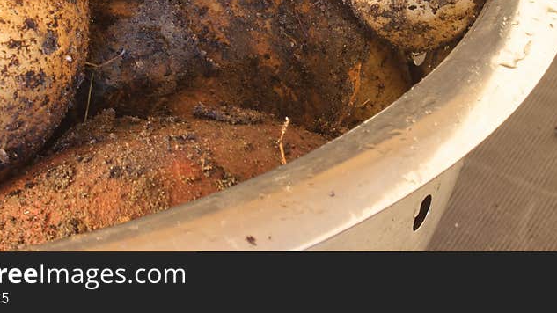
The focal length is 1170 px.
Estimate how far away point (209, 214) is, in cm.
20.7
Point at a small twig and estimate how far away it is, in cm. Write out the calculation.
Pixel: (89, 98)
Opposite edges: (84, 122), (92, 72)
Apparent span = sqrt((92 - 84)**2 + (122 - 72)**2) = 51 px
True span ~ 1.2 cm
Depth = focal length * true span / apparent span = 1170 * 1.2 / 51 = 27.5 cm
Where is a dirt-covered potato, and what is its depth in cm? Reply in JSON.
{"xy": [128, 175], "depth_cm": 24.8}
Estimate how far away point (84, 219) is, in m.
0.242
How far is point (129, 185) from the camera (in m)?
0.246
